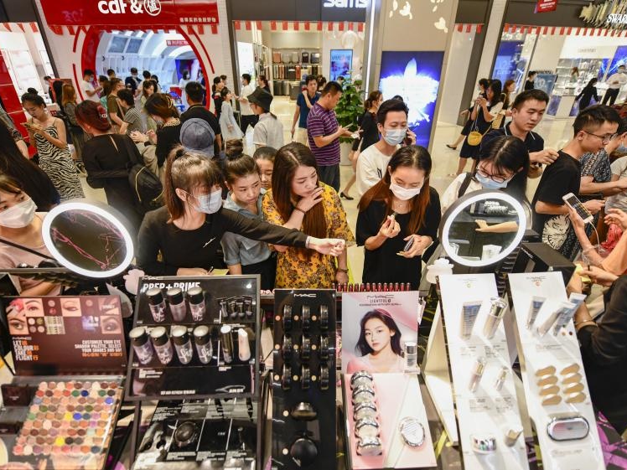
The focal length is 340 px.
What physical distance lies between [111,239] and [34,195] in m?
1.90

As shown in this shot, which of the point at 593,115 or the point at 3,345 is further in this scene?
the point at 593,115

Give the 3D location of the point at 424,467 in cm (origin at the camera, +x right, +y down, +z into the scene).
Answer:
(35, 73, 109)

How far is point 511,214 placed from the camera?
1.31 meters

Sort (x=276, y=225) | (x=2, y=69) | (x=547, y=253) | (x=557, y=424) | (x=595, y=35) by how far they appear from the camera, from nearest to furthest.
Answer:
(x=557, y=424) < (x=547, y=253) < (x=276, y=225) < (x=2, y=69) < (x=595, y=35)

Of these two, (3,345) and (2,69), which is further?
(2,69)

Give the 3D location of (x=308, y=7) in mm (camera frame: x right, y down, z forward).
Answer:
(-112, -5273, 7971)

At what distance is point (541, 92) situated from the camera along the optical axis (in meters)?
2.70

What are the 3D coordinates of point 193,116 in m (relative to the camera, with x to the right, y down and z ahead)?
(-1.37, -1.34, 3.88)

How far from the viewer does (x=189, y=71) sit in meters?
14.6

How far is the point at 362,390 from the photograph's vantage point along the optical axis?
1.19 meters

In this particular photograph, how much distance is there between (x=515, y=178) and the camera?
227cm

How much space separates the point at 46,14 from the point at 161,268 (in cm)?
968

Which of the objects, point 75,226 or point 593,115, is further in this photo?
point 593,115

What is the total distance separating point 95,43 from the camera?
8707 millimetres

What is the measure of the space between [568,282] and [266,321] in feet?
3.82

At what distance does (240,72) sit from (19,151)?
7.57 metres

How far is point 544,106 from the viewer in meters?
2.73

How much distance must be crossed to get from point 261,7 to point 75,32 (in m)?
4.62

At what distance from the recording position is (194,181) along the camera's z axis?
1.57 metres

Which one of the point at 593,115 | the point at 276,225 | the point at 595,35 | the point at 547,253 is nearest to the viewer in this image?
the point at 547,253

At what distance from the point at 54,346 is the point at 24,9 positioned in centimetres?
1115

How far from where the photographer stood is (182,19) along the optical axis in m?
7.64
